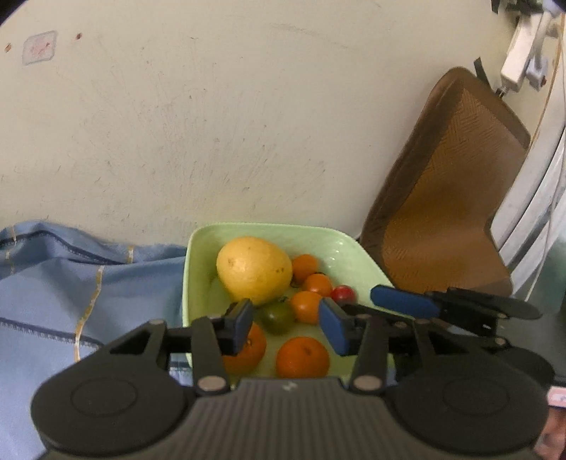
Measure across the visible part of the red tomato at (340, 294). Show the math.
Physical size ≈ 2.4 cm
Endpoints: (330, 296), (355, 293)
Apparent size = √((355 - 330)² + (296 - 293)²) = 25 px
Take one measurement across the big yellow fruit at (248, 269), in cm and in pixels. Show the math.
Physical size ≈ 6.4 cm
Endpoints: (216, 263), (292, 278)
Apparent size = √((292 - 216)² + (278 - 263)²) = 77 px
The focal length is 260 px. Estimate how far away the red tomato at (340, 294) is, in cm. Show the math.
Depth = focal length × physical size / apparent size = 260 × 2.4 / 25 = 25.0 cm
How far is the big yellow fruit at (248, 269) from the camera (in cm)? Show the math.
Depth = focal length × physical size / apparent size = 260 × 6.4 / 77 = 21.6 cm
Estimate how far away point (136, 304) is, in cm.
19.1
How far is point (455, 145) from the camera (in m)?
0.24
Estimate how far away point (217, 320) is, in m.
0.10
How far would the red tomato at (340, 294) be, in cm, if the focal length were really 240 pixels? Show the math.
Depth = focal length × physical size / apparent size = 240 × 2.4 / 25 = 23.0 cm
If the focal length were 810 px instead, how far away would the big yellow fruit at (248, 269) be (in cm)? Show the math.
Depth = focal length × physical size / apparent size = 810 × 6.4 / 77 = 67.3 cm
